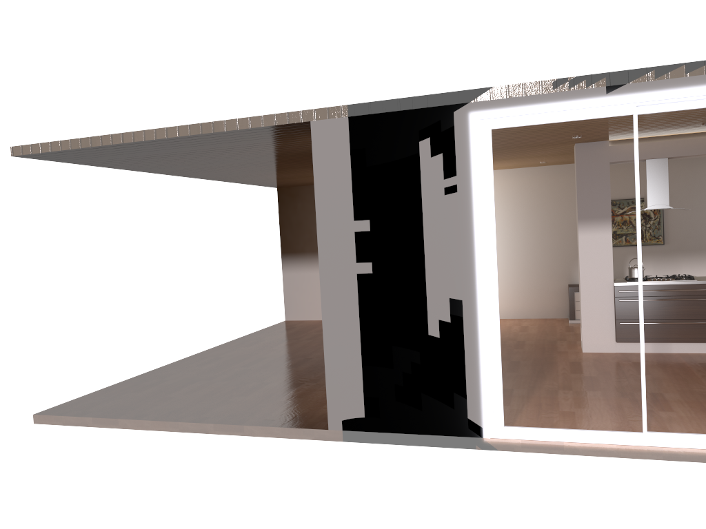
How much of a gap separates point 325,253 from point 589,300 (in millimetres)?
4228

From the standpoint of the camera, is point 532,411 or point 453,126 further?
point 532,411

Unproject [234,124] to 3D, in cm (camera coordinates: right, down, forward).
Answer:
(-107, -126, 548)

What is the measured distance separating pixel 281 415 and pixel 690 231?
25.5 feet

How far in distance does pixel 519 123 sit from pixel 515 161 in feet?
16.8

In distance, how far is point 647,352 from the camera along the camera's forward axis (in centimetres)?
772

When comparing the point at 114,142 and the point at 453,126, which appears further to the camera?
the point at 114,142

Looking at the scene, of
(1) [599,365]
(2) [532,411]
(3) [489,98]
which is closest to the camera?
(3) [489,98]

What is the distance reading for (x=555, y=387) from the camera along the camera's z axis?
6360 mm

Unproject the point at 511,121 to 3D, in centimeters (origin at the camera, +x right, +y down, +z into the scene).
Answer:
(124, -111, 476)

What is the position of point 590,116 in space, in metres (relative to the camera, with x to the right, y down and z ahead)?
(1.78, -1.11, 4.58)

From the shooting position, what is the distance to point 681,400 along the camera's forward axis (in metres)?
5.68

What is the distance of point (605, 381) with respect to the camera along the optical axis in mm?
6465

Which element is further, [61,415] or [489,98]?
[61,415]

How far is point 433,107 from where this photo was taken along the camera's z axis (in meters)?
4.92

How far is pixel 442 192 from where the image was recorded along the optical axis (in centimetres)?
494

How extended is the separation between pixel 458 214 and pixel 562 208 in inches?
254

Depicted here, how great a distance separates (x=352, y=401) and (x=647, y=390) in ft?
9.92

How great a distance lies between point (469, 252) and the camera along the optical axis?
490 cm

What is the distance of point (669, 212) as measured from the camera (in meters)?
10.2

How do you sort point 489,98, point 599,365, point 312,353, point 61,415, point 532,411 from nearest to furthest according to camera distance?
point 489,98 < point 532,411 < point 61,415 < point 599,365 < point 312,353

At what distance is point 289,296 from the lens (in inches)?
489

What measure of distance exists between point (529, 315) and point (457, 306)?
21.3ft
